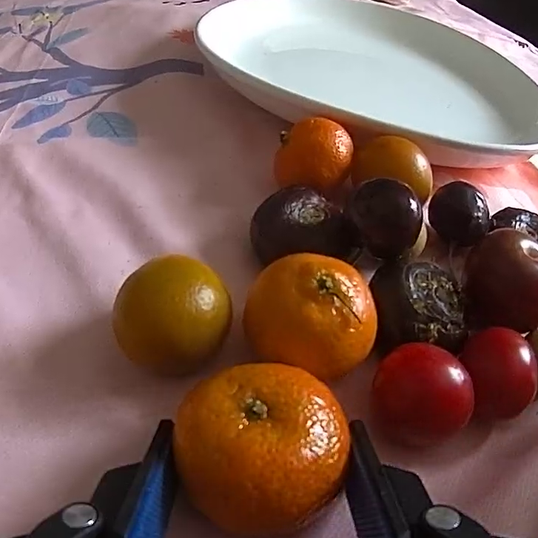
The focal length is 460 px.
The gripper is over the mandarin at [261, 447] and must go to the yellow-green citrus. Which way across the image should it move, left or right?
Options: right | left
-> left
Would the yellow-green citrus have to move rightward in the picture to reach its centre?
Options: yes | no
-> yes
